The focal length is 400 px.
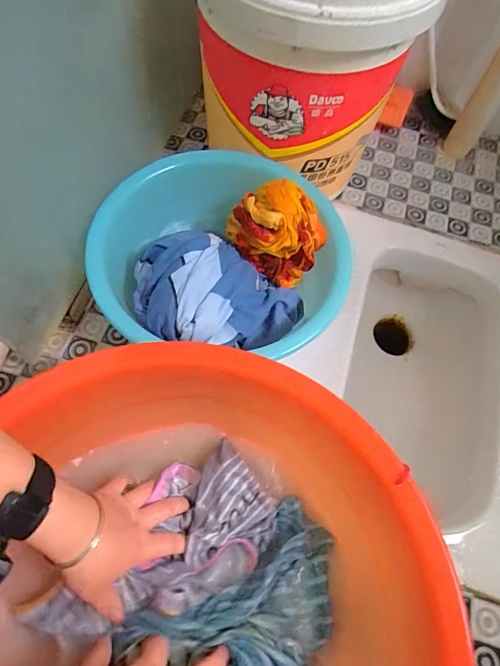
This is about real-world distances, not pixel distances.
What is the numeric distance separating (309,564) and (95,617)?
215mm

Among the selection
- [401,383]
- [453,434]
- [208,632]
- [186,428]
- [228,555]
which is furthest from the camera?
[401,383]

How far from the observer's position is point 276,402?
1.330 feet

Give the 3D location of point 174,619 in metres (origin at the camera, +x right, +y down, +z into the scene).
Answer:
(-0.069, 0.265, 0.372)

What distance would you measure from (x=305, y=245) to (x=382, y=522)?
1.051 ft

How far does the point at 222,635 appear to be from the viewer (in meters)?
0.381

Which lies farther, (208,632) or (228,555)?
(228,555)

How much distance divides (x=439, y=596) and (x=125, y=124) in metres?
0.844

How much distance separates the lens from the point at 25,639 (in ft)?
1.270

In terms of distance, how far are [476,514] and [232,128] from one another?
2.476 feet

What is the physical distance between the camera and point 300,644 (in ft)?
1.274

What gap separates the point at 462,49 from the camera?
68.7cm

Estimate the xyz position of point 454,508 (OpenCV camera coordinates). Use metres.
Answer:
(0.265, 0.227, 0.523)

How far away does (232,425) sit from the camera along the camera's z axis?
1.507 ft

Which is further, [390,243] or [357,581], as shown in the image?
[390,243]

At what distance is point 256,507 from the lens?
41.9cm

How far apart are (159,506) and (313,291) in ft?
1.204

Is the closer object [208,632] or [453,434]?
[208,632]

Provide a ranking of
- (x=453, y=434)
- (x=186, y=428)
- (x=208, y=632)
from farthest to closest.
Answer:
(x=453, y=434), (x=186, y=428), (x=208, y=632)

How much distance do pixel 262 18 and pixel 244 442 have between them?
0.431 meters

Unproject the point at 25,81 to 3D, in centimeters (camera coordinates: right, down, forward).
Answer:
(-16.5, -18.5, 29.7)

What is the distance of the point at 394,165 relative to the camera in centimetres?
73.4

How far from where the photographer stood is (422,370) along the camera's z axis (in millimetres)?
721
